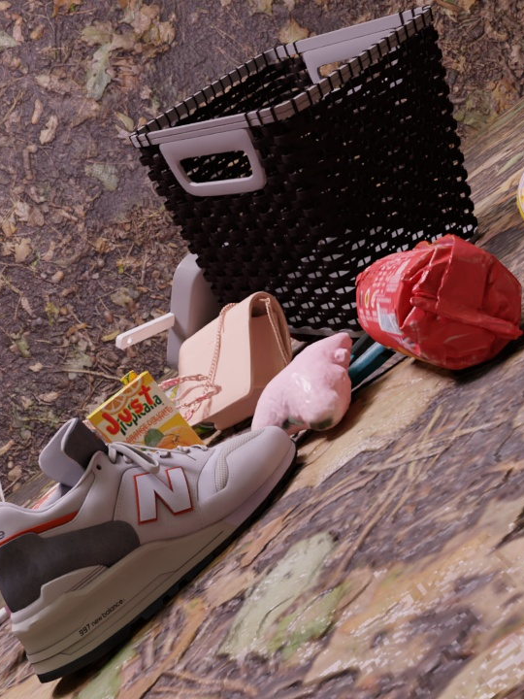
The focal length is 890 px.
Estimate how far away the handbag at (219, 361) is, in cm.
91.6
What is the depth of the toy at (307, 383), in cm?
67.6
